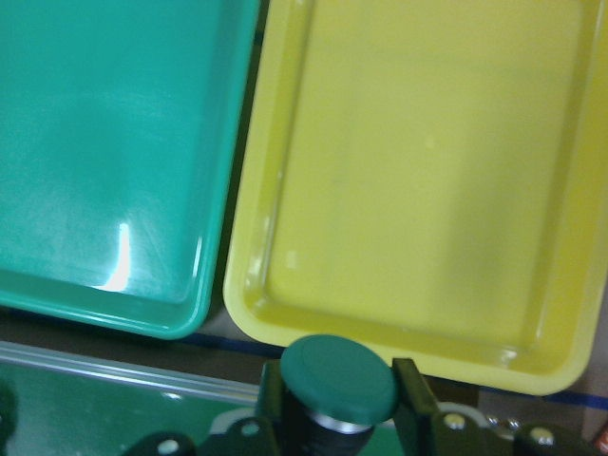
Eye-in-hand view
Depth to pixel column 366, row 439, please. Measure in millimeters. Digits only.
113
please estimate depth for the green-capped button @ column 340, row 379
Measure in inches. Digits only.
5.4
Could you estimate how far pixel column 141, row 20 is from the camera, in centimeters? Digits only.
33.8
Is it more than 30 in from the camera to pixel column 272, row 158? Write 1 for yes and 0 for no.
0
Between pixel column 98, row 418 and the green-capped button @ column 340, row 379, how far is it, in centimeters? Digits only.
22.1
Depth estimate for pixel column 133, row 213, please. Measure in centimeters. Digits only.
34.4
